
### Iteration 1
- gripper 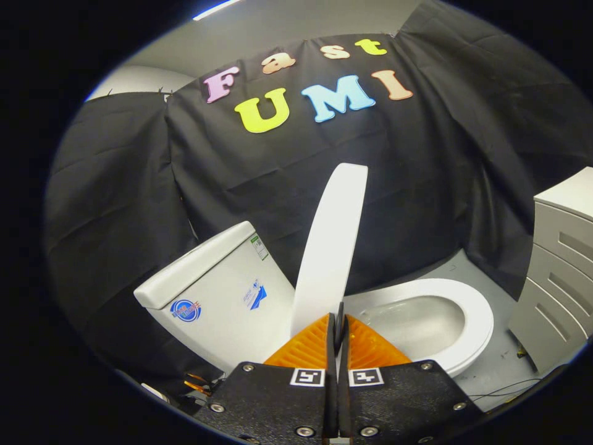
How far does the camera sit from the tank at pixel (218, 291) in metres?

approximately 0.348m

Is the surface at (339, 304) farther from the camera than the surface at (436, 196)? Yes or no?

no

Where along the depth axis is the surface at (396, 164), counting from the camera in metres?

approximately 0.926m


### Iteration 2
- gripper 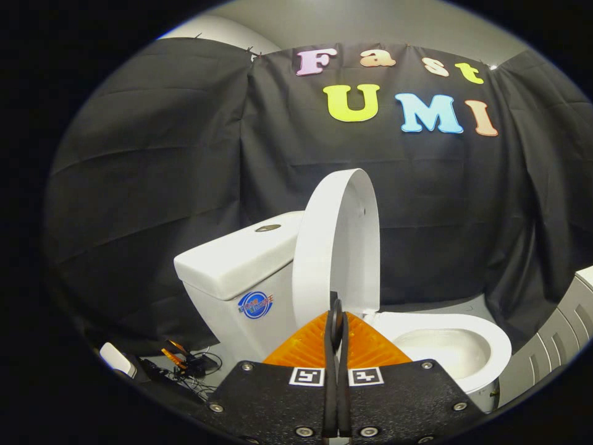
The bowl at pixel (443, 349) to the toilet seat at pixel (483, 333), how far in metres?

approximately 0.128m

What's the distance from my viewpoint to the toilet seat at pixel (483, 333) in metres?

approximately 0.231m

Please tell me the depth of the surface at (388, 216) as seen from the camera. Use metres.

approximately 0.962m

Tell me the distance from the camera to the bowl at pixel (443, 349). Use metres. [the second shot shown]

approximately 0.311m

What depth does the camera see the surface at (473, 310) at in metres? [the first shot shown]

approximately 0.229m

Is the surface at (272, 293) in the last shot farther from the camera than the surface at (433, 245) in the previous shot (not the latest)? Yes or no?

no

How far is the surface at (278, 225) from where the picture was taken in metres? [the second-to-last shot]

approximately 1.142m

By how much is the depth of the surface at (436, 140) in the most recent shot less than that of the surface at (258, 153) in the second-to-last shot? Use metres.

0.294m

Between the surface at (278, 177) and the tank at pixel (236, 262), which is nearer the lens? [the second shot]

the tank at pixel (236, 262)

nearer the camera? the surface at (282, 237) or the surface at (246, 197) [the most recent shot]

the surface at (282, 237)

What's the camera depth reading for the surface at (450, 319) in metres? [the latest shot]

approximately 0.342m

